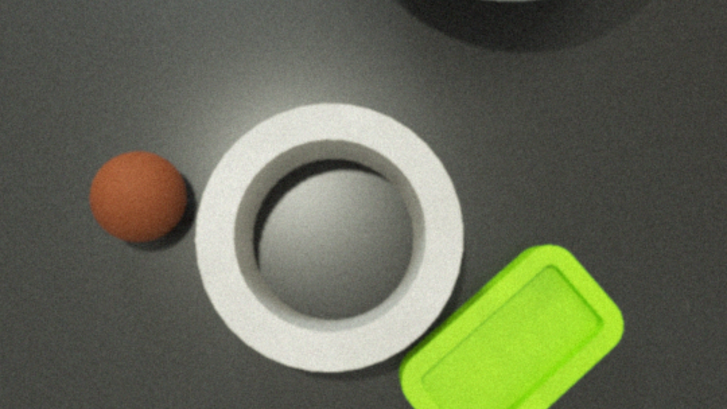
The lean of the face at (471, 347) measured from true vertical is 90°.
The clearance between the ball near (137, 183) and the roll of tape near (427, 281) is 0.6 inches.
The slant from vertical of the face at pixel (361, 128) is 90°.
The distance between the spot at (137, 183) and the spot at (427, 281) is 4.9 inches.
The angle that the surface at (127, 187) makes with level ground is 7°.
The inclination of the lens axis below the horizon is 85°.
